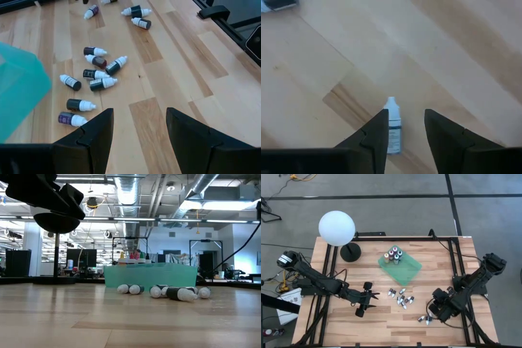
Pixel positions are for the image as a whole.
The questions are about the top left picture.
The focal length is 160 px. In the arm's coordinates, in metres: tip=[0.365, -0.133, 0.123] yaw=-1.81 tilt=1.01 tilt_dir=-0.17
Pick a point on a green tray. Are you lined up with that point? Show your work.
Green tray: at (0, 87)
Spot straight below the gripper: (146, 160)
Offset right in the image ≈ -0.288 m
Offset up in the image ≈ 0.146 m
Image right, in the arm's axes = (cos(yaw), sin(yaw)) = (cos(-1.81), sin(-1.81)) = (-0.237, -0.972)
Image up, in the arm's axes = (-sin(yaw), cos(yaw)) = (0.972, -0.237)
Move = offset right × image right + offset up × image up = -0.288 × (-0.237, -0.972) + 0.146 × (0.972, -0.237) = (0.210, 0.245) m
Goal = tip + move = (0.365, -0.133) + (0.210, 0.245) = (0.575, 0.112) m
Distance to move = √(0.210² + 0.245²) = 0.323 m
Lined up (within 0.02 m)? 0.323 ≥ 0.02, so no
